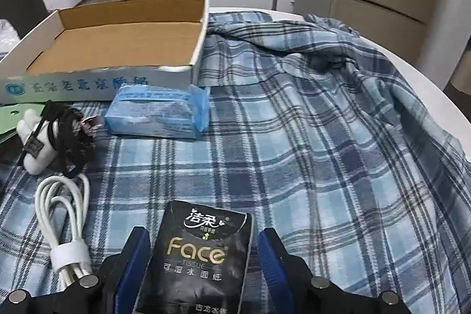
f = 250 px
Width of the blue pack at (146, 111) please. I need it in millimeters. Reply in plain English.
The blue pack at (146, 111) has a width of 38 millimeters.
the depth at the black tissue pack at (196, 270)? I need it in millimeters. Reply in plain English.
In this image, the depth of the black tissue pack at (196, 270) is roughly 113 millimeters.
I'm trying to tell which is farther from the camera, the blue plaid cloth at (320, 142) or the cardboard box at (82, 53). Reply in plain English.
Between the blue plaid cloth at (320, 142) and the cardboard box at (82, 53), the one lying at greater depth is the cardboard box.
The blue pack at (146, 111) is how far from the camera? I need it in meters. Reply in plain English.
Looking through the camera, the blue pack at (146, 111) is about 0.178 meters away.
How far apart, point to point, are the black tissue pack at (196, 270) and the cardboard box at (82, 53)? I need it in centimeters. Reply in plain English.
The distance from the black tissue pack at (196, 270) to the cardboard box at (82, 53) is 29.8 centimeters.
